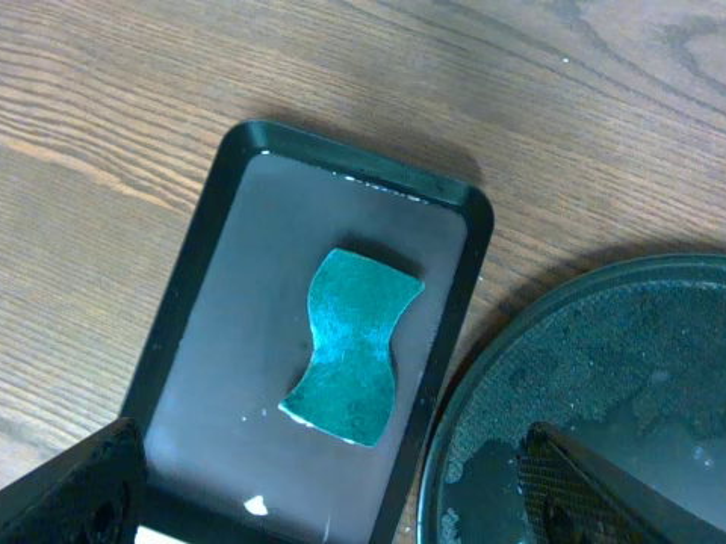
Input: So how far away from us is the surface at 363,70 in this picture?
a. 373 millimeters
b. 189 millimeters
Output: a.
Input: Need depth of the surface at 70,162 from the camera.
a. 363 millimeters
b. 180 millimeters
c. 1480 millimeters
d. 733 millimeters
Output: a.
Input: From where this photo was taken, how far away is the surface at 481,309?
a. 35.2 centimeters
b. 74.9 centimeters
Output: a.
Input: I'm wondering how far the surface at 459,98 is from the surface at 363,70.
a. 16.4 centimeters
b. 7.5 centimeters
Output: b.
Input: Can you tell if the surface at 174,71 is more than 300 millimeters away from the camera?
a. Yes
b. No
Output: a.
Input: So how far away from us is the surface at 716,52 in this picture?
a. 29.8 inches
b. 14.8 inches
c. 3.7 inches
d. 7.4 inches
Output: b.
